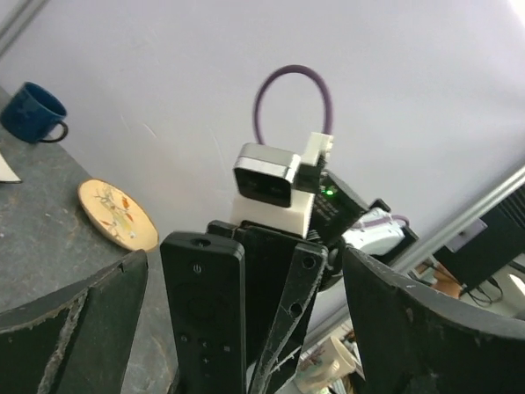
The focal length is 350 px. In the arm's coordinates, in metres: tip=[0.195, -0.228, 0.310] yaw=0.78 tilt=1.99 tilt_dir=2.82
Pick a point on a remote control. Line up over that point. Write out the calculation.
Remote control: at (203, 264)
Going straight down, the gripper lands at: (235, 264)
Gap right in the picture ≈ -0.009 m
Gap up in the picture ≈ 0.001 m
Picture right, in the arm's axes = (cos(yaw), sin(yaw)) = (cos(0.78), sin(0.78)) = (0.711, 0.703)
Picture up, in the arm's axes = (-sin(yaw), cos(yaw)) = (-0.703, 0.711)
Move = gap right × picture right + gap up × picture up = -0.009 × (0.711, 0.703) + 0.001 × (-0.703, 0.711) = (-0.007, -0.006) m
Target = tip + move = (0.195, -0.228) + (-0.007, -0.006) = (0.188, -0.234) m
Length of the move = √((-0.007)² + (-0.006)²) = 0.009 m
Lined up before moving (within 0.02 m)? 0.009 < 0.02, so yes
